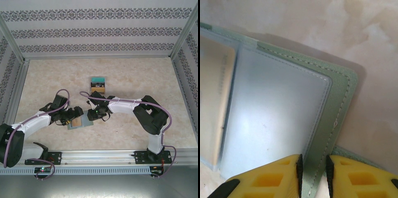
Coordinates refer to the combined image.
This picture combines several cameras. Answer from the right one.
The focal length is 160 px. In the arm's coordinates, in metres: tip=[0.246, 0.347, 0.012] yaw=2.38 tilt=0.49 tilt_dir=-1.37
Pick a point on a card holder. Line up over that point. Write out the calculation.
Card holder: at (343, 95)
Spot straight below the gripper: (316, 161)
Error right in the picture: about 0.015 m
Error up in the picture: about 0.039 m
Picture right, in the arm's axes = (cos(yaw), sin(yaw)) = (cos(2.38), sin(2.38)) = (-0.724, 0.690)
Picture up, in the arm's axes = (-sin(yaw), cos(yaw)) = (-0.690, -0.724)
Move = error right * picture right + error up * picture up = 0.015 * (-0.724, 0.690) + 0.039 * (-0.690, -0.724) = (-0.038, -0.018) m
Target = tip + move = (0.246, 0.347) + (-0.038, -0.018) = (0.208, 0.329) m
Distance to move = sqrt((-0.038)^2 + (-0.018)^2) = 0.042 m
Lined up already (within 0.02 m)? 0.042 >= 0.02, so no
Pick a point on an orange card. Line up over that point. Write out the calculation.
Orange card: at (203, 107)
Spot straight below the gripper: (316, 161)
Error right in the picture: about -0.083 m
Error up in the picture: about 0.026 m
Picture right, in the arm's axes = (cos(yaw), sin(yaw)) = (cos(2.38), sin(2.38)) = (-0.724, 0.690)
Picture up, in the arm's axes = (-sin(yaw), cos(yaw)) = (-0.690, -0.724)
Move = error right * picture right + error up * picture up = -0.083 * (-0.724, 0.690) + 0.026 * (-0.690, -0.724) = (0.042, -0.076) m
Target = tip + move = (0.246, 0.347) + (0.042, -0.076) = (0.288, 0.271) m
Distance to move = sqrt(0.042^2 + (-0.076)^2) = 0.087 m
Lined up already (within 0.02 m)? 0.087 >= 0.02, so no
